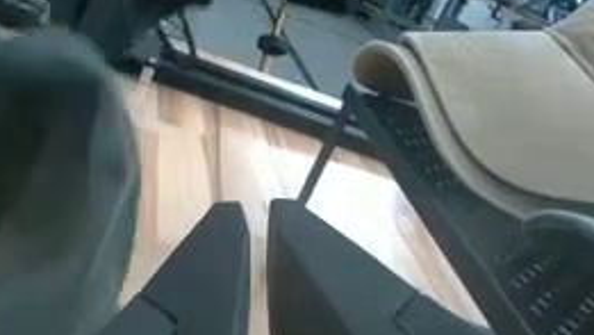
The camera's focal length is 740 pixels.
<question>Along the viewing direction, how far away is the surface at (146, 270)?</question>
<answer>0.441 meters</answer>
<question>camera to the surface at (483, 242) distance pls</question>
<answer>0.320 meters</answer>
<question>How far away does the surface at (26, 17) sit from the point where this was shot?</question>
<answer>0.700 meters</answer>
